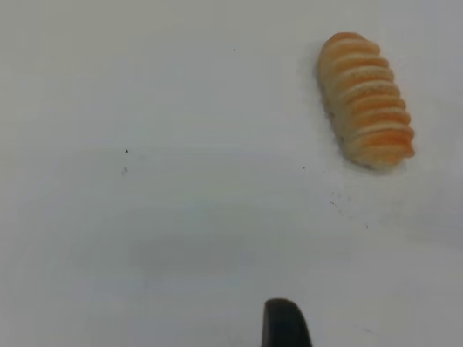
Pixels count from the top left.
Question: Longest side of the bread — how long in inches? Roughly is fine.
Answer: Best guess, 5 inches.

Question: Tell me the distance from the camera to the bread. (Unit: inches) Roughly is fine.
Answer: 18 inches, roughly.

